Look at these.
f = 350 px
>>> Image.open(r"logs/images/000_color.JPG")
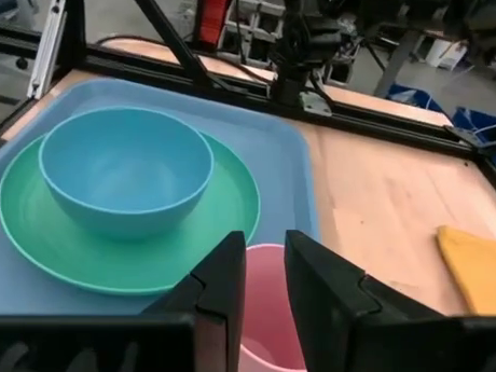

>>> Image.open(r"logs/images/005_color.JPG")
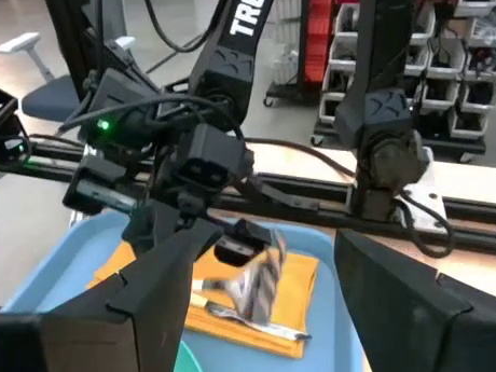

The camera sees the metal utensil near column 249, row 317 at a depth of 13.3 inches.
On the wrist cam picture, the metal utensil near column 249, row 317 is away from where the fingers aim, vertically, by 7.3 inches down.
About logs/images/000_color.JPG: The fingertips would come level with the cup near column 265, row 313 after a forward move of 4.6 inches.
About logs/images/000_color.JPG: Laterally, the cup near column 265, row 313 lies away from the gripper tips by 0.7 inches to the right.
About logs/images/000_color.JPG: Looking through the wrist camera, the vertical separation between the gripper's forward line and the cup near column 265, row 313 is 5.1 inches down.
